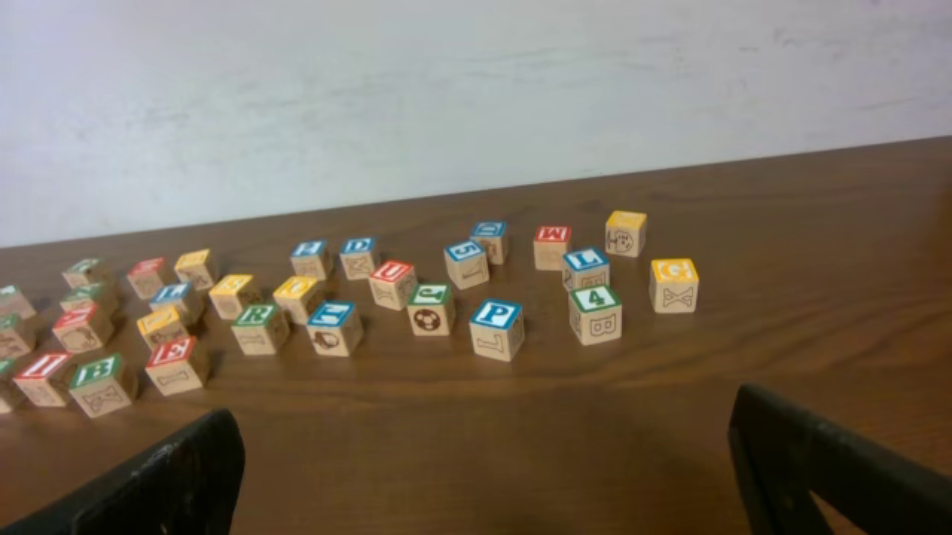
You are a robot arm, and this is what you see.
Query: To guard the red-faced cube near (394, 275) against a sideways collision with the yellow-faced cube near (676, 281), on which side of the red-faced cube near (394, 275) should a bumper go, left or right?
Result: Right.
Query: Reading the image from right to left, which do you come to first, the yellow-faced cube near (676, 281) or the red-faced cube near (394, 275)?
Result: The yellow-faced cube.
